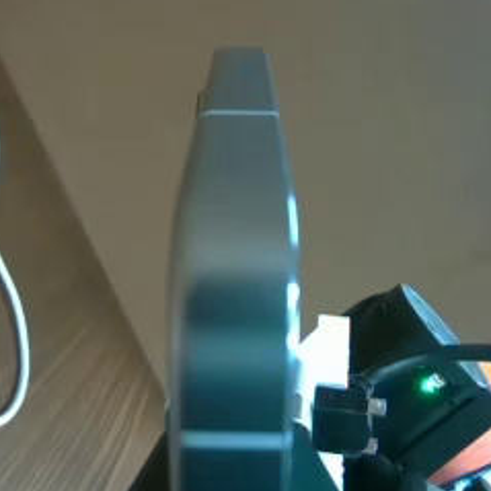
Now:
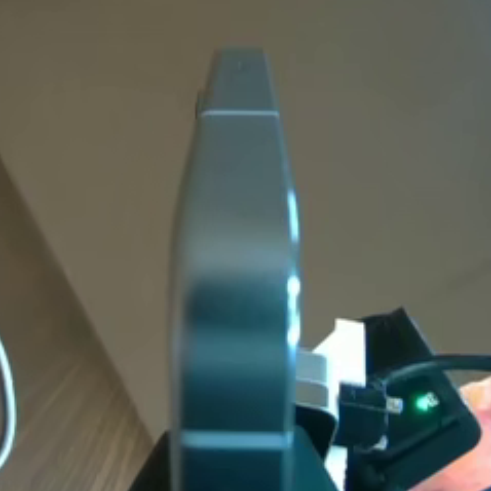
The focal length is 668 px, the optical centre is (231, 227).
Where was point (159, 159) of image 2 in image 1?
[184, 110]
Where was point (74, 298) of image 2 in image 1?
[92, 251]
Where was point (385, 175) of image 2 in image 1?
[420, 137]
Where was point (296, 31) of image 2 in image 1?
out of view
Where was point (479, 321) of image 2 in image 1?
out of view
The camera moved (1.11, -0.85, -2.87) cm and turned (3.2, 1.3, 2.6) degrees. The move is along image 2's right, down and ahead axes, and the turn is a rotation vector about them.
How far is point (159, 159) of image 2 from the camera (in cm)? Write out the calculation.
In image 1: (184, 110)
Lens distortion: small
Without the rotation = (184, 110) rotated by (-3.2, -1.3, -2.6) degrees = (165, 150)
Parallax in y = 150 - 159 = -9 px, too small to triangulate
Depth ≈ 87.6 cm
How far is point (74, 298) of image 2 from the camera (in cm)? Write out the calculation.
In image 1: (92, 251)
Lens distortion: small
Without the rotation = (92, 251) rotated by (-3.2, -1.3, -2.6) degrees = (78, 295)
Parallax in x = 78 - 74 = 4 px, too small to triangulate
Depth ≈ 91.9 cm
